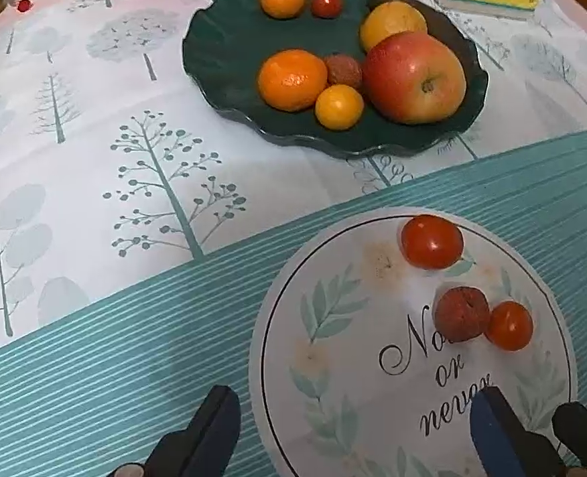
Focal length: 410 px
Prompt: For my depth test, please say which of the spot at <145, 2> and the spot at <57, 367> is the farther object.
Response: The spot at <145, 2>

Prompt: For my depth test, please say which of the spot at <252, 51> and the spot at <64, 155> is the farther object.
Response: The spot at <252, 51>

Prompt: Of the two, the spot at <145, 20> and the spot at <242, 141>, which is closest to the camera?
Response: The spot at <242, 141>

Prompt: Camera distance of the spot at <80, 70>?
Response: About 306 millimeters

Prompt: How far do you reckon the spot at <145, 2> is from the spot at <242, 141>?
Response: About 237 millimeters

